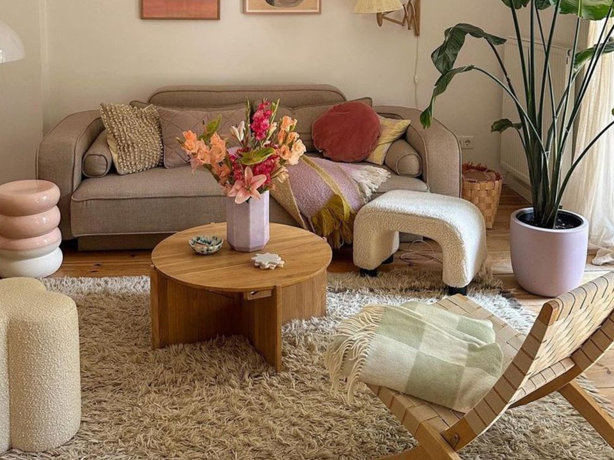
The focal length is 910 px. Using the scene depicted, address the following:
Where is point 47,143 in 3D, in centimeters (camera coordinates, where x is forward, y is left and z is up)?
(451, 129, 43)

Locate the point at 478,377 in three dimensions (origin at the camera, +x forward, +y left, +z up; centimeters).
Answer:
(258, -48, -41)

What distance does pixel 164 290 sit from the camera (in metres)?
3.48

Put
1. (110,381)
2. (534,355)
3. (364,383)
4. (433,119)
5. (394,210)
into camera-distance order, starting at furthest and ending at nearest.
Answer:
(433,119) → (394,210) → (110,381) → (364,383) → (534,355)

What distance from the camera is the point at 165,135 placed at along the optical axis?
487 cm

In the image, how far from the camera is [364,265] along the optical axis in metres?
4.28

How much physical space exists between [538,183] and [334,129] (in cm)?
130

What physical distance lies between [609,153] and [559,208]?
0.36 meters

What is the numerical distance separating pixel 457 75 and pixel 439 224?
2.02 meters

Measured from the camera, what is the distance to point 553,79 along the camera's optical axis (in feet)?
16.6

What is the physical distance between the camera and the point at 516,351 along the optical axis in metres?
2.77

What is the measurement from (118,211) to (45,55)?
1.42m

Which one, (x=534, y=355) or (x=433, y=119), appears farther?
(x=433, y=119)

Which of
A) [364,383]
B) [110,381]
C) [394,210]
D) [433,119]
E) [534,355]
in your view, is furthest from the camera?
[433,119]

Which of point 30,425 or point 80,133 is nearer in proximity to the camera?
point 30,425

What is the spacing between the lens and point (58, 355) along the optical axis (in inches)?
107

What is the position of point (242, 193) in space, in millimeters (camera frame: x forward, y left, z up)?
(3358, 239, 133)

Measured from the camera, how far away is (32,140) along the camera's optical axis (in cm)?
535

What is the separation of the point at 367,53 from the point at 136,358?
293cm

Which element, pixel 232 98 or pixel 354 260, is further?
pixel 232 98

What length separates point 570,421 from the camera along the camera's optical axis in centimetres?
300

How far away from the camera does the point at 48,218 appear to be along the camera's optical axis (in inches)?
166

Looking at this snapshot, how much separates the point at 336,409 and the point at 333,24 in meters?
3.13
